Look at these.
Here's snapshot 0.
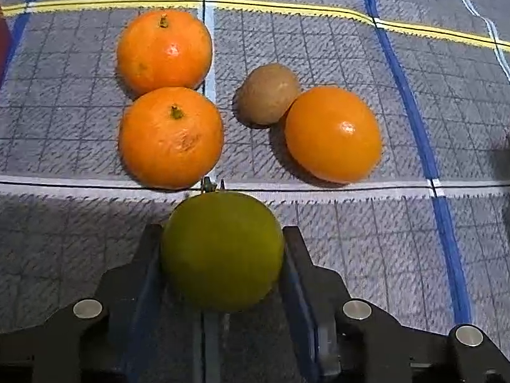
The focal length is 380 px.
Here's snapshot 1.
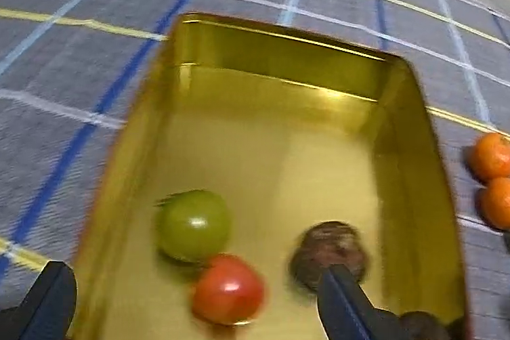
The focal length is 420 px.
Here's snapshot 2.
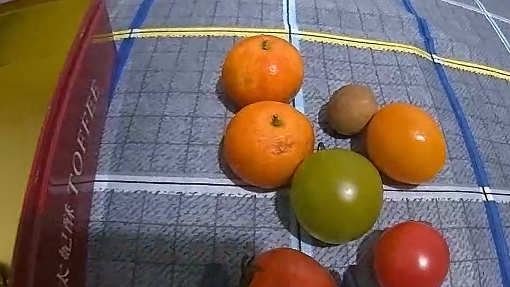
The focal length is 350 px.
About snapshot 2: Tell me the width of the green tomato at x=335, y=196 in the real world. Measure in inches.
1.4 inches
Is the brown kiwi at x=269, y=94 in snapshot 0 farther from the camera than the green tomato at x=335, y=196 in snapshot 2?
Yes
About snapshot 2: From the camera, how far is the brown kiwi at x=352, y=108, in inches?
6.3 inches
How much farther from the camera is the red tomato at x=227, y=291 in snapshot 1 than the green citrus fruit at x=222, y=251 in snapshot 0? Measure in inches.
3.1 inches
